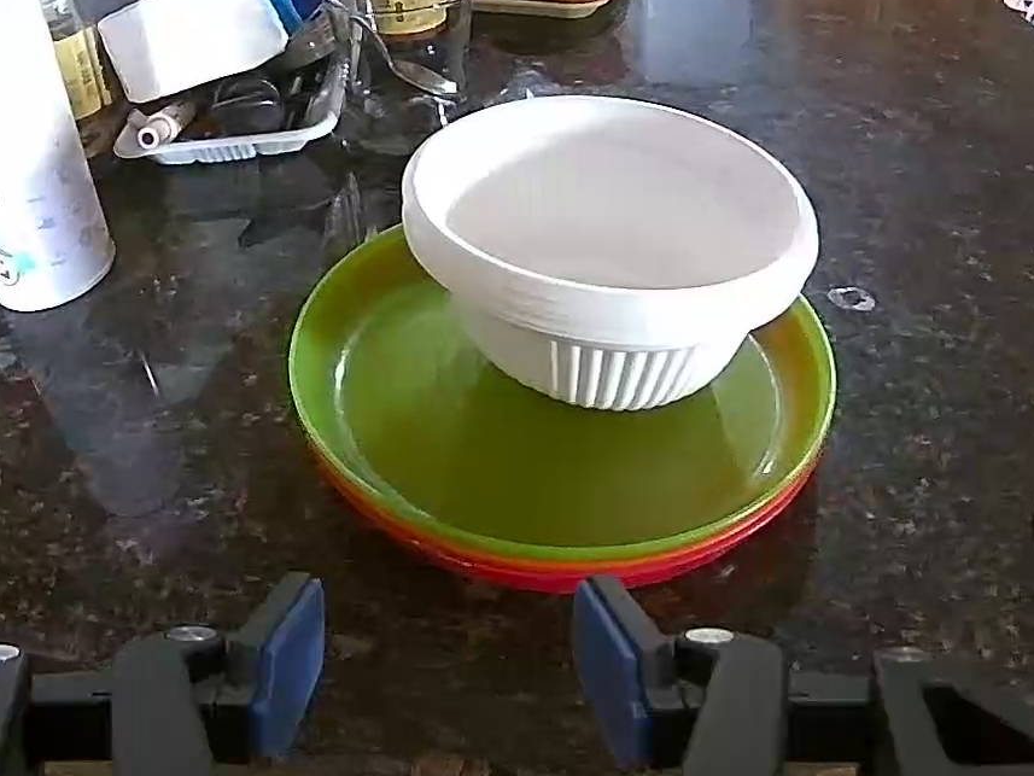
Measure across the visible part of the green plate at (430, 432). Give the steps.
Actual size ≈ 17.1 cm
Opposite edges: (289, 376), (813, 469)
Apparent size = √((813 - 289)² + (469 - 376)²) = 532 px
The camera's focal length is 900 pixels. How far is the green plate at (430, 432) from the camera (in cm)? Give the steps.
Distance = focal length × actual size / apparent size = 900 × 17.1 / 532 = 28.9 cm
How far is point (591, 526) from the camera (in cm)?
27.2
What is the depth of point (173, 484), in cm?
31.1
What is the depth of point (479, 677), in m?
0.25
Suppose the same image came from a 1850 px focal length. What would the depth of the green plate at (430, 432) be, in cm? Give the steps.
Distance = focal length × actual size / apparent size = 1850 × 17.1 / 532 = 59.5 cm
